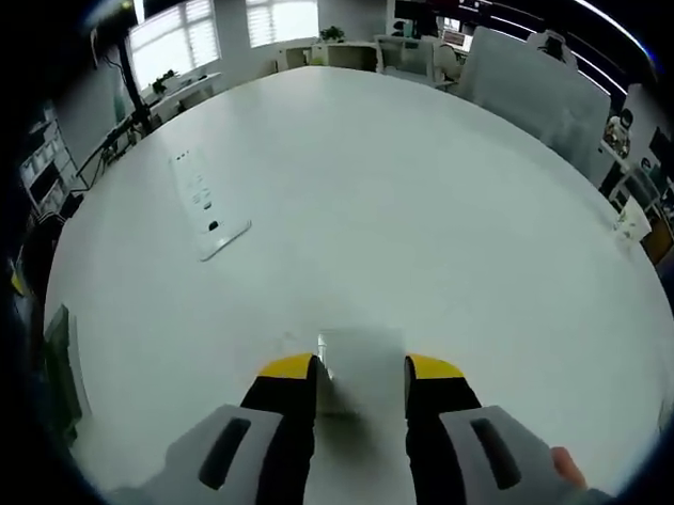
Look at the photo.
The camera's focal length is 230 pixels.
Between pixel x=296, y=82 and pixel x=392, y=304, which is at greater depth?

I think pixel x=296, y=82.

Is pixel x=479, y=290 further back in the scene than pixel x=292, y=246? (Y/N)

N

How much distance separates the camera from pixel x=339, y=264? (Unit: centimeters) Roughly is fine.

It's about 16 centimeters away.

the depth at pixel x=199, y=415? (Unit: centimeters) Roughly is fine.

Estimated at 10 centimeters.

Guess how far pixel x=450, y=159 is from the lens. (Unit: centimeters) Roughly is fine.

Around 23 centimeters.

I'd like to know the distance between pixel x=479, y=290 and pixel x=339, y=264. (Unit: centimeters) Roughly is fine.

Around 11 centimeters.

